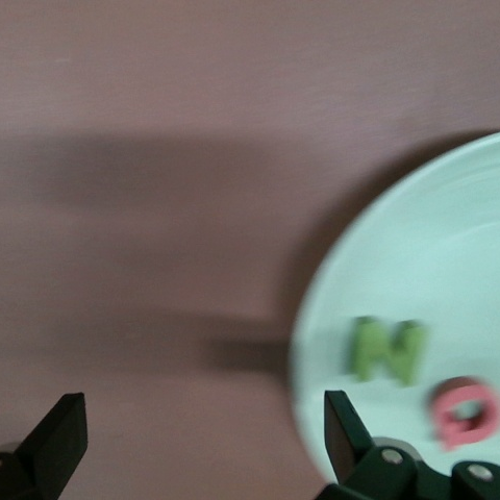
1. Specify the displacement of the fingertips to the pinkish red letter at (465, 409), resolved along the gripper's left-right, up-down and forward-back axes.
right 4.9 inches, down 0.8 inches and forward 1.1 inches
